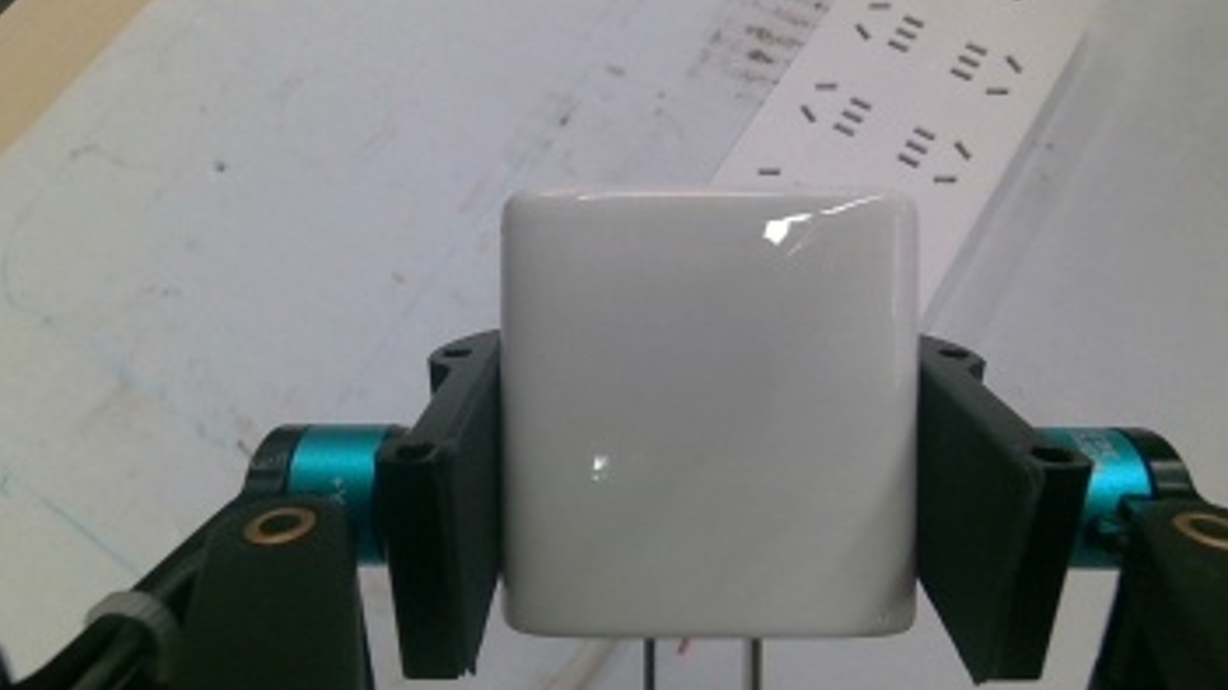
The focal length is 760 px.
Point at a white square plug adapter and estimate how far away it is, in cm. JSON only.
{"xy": [708, 309], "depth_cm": 8.8}
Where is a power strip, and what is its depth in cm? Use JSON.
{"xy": [904, 103], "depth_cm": 27.3}
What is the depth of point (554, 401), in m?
0.09
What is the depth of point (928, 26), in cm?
28.2
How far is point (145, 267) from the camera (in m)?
0.31
